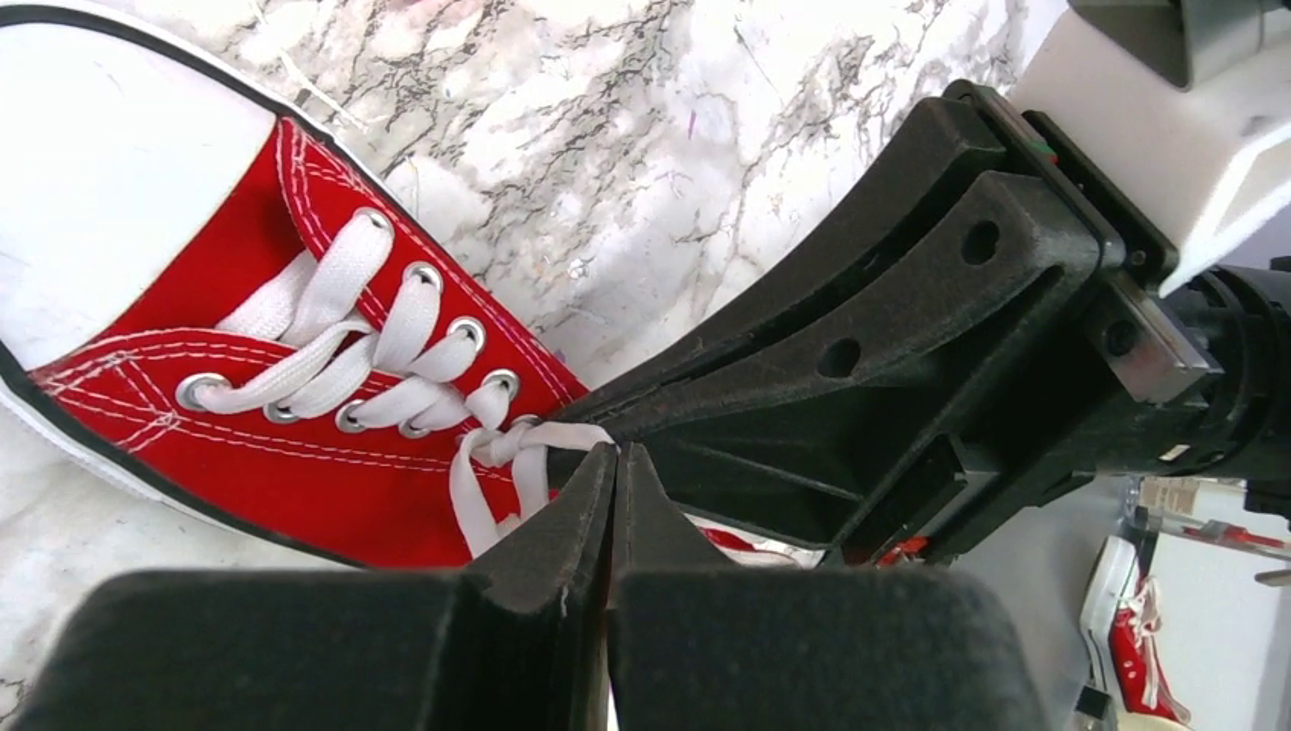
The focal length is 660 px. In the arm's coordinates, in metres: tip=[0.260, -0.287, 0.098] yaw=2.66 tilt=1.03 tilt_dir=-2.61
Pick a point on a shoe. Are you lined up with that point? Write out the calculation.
Shoe: pixel (262, 357)
Going straight down, the gripper lands at: (455, 421)
Error right in the picture ~ -0.063 m
Error up in the picture ~ 0.023 m
Picture right, in the arm's axes = (cos(yaw), sin(yaw)) = (cos(2.66), sin(2.66)) = (-0.886, 0.463)
Picture up, in the arm's axes = (-sin(yaw), cos(yaw)) = (-0.463, -0.886)
Move = error right * picture right + error up * picture up = -0.063 * (-0.886, 0.463) + 0.023 * (-0.463, -0.886) = (0.045, -0.050) m
New position = tip + move = (0.260, -0.287) + (0.045, -0.050) = (0.305, -0.337) m
Length of the move = sqrt(0.045**2 + (-0.050)**2) = 0.067 m
Lined up (within 0.02 m)? 0.067 >= 0.02, so no
